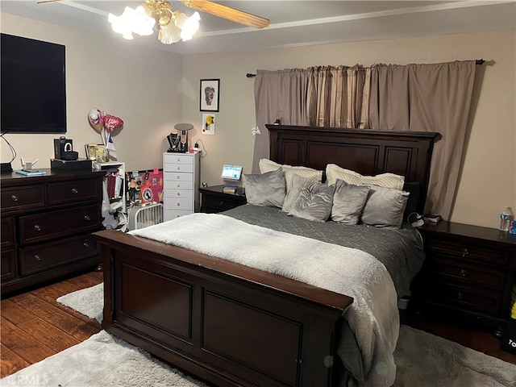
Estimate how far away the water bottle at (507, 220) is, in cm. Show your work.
Endpoints: (507, 207), (506, 231)
True span ≈ 20.3 cm
Span in the image = √((507 − 506)² + (231 − 207)²) = 24 px
Focal length ≈ 380 px
Distance = focal length × true span / span in the image = 380 × 20.3 / 24 = 321.4 cm
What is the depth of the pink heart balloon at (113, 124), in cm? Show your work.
Endpoints: (103, 123), (123, 123)
True span ≈ 22.2 cm
Span in the image = 123 − 103 = 20 px
Distance = focal length × true span / span in the image = 380 × 22.2 / 20 = 421.8 cm
